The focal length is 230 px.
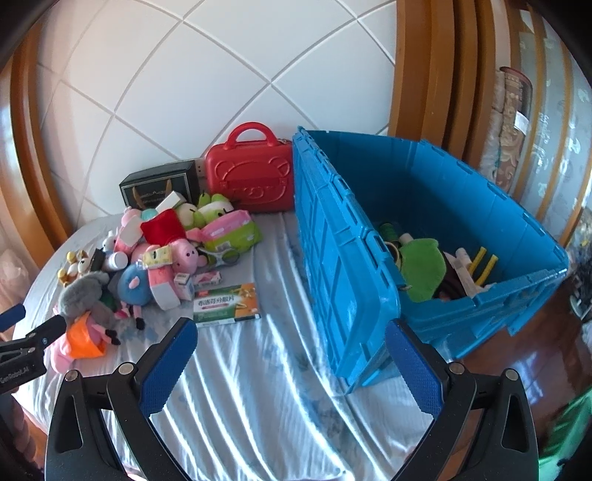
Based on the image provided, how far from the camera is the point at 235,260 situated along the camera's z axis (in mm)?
570

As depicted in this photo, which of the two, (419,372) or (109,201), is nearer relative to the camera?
(419,372)

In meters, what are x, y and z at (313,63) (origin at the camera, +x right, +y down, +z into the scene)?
(0.074, -0.644, 0.578)

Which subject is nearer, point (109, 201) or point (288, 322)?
point (288, 322)

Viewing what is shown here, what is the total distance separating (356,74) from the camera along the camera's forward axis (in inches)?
24.15

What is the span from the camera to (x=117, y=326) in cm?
39.6

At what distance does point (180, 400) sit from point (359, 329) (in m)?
0.347

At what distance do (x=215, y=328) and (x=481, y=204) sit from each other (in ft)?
2.092

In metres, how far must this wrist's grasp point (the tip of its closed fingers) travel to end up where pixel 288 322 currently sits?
0.333

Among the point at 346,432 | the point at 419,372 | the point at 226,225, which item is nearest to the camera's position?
the point at 419,372

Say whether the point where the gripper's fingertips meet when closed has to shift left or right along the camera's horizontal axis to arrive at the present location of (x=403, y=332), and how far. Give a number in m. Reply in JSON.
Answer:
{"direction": "right", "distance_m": 0.049}

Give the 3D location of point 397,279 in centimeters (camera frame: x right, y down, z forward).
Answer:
(6.9, 1.8, 13.8)

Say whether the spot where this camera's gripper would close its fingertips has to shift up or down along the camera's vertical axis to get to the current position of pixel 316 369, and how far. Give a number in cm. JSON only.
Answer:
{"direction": "down", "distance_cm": 17.1}

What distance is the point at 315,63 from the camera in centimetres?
57.7

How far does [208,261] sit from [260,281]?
5.57 inches

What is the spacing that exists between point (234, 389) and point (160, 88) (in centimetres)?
89.3

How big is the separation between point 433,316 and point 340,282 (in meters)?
0.096

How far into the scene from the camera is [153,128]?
0.619m

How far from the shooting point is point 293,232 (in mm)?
668

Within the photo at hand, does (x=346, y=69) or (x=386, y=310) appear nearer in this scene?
(x=386, y=310)

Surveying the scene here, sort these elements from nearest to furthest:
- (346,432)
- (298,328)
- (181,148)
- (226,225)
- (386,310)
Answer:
1. (386,310)
2. (346,432)
3. (298,328)
4. (226,225)
5. (181,148)

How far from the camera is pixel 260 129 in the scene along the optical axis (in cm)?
61.1

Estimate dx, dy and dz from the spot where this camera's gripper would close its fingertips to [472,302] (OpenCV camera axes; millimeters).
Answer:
(140, 3, 5)

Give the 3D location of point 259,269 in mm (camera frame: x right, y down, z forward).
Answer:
(-81, 41, 557)

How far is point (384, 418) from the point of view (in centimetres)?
29.0

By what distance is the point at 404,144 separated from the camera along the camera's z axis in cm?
59.2

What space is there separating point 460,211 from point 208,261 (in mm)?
639
